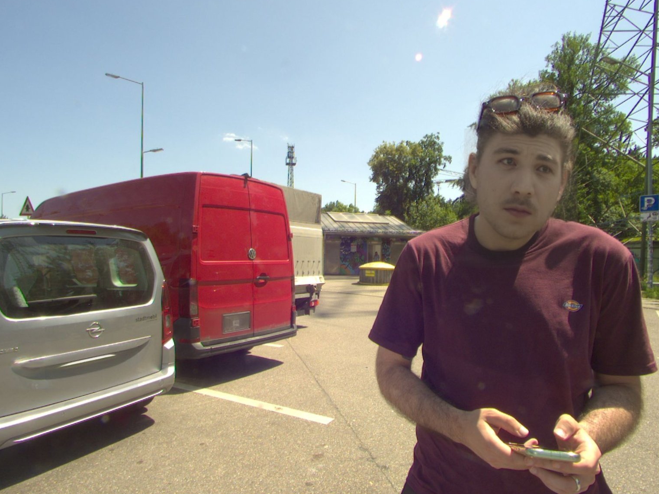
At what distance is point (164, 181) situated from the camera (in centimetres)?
524

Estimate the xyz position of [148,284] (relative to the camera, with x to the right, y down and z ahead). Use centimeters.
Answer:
(-177, 33, 382)

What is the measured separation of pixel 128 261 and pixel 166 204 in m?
1.68

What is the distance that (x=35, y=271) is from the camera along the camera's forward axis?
126 inches

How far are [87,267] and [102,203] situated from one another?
3.25 metres

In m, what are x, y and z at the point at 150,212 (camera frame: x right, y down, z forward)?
(-2.43, -0.43, 5.32)

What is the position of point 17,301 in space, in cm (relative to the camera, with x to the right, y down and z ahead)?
(-228, 37, 289)

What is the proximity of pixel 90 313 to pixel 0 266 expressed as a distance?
0.67 m

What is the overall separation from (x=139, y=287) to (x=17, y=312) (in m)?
1.13

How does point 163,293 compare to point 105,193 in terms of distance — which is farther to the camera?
point 105,193

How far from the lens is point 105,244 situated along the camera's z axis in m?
3.43

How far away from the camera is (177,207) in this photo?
501cm

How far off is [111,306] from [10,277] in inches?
28.3

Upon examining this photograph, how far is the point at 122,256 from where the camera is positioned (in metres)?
3.57

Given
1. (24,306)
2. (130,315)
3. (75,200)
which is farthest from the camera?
(75,200)

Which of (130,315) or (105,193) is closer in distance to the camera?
(130,315)

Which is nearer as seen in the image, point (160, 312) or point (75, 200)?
point (160, 312)

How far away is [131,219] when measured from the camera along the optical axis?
5.52 meters

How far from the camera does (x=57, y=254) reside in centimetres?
314

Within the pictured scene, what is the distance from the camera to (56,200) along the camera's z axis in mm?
6959

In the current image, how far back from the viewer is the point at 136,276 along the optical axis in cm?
382

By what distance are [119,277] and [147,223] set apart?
1.91 meters

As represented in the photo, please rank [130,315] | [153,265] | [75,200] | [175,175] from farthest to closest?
[75,200]
[175,175]
[153,265]
[130,315]
